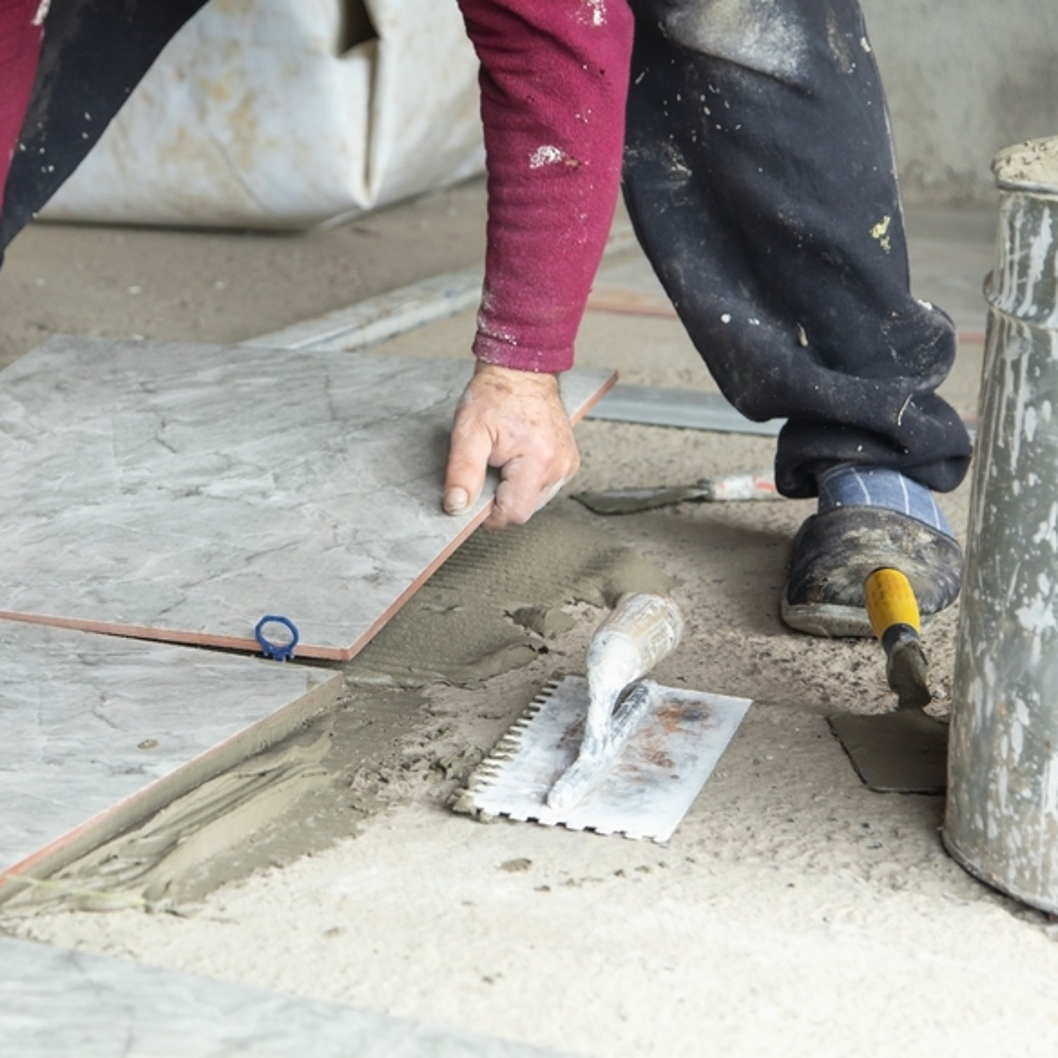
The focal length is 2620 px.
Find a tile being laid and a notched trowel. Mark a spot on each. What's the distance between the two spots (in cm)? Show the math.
Tile being laid: pixel (163, 497), depth ≈ 223.5 cm
Notched trowel: pixel (609, 740), depth ≈ 187.7 cm
Difference across the image ≈ 37.2 cm
Depth difference = 223.5 − 187.7 = 35.8 cm
Distance = √(difference across the image² + depth difference²) = √(37.2² + 35.8²) = 51.6 cm
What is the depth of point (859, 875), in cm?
175.7
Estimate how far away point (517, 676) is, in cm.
205.6
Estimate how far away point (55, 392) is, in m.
2.431
